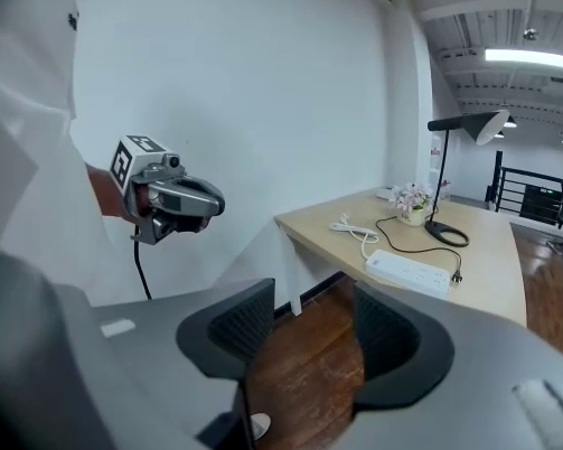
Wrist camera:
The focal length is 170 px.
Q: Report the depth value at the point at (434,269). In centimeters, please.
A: Approx. 34.1 cm.
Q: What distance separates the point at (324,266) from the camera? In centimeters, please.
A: Approx. 123.4 cm.
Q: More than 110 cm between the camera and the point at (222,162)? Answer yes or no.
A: No.
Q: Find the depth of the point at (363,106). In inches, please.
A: Approx. 37.0 in.
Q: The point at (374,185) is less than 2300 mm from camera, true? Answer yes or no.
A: Yes.
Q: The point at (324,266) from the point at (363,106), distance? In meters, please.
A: Approx. 1.232 m.
